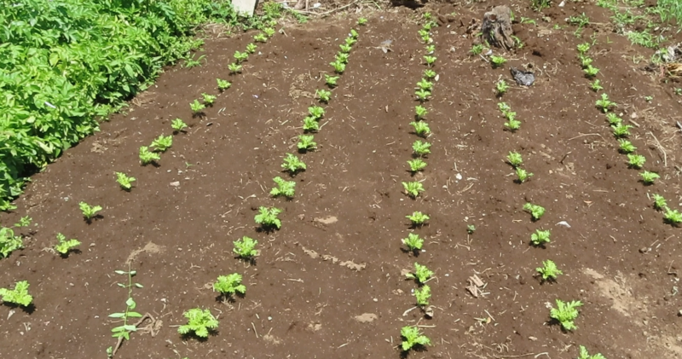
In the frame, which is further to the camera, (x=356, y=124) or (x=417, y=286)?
(x=356, y=124)

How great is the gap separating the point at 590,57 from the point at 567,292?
3.93 m

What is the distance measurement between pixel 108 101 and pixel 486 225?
4.33 metres

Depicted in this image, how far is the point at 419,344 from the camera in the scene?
346 cm

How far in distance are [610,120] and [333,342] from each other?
13.5 ft

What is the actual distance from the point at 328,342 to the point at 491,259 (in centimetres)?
157

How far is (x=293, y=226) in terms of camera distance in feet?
14.1

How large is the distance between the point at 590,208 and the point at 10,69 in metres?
5.72

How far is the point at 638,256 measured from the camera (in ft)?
14.0

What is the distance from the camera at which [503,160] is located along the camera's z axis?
506 cm

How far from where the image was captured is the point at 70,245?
393 centimetres

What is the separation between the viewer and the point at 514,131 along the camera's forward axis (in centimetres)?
542

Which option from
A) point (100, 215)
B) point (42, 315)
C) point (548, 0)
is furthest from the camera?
point (548, 0)

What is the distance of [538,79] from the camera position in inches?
245

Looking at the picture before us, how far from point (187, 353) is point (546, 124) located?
14.4 feet

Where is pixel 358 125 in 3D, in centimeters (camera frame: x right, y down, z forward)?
(19, -59, 547)

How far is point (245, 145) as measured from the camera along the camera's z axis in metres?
5.15

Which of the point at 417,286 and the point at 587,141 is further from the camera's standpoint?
the point at 587,141

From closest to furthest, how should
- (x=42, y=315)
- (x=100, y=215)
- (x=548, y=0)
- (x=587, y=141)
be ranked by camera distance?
(x=42, y=315) → (x=100, y=215) → (x=587, y=141) → (x=548, y=0)

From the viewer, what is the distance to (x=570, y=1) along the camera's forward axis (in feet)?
25.0

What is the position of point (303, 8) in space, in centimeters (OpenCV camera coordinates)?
(-60, -274, 796)

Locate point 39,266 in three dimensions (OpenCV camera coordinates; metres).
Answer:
(-2.34, 0.68, 3.85)

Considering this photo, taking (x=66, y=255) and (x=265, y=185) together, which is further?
(x=265, y=185)
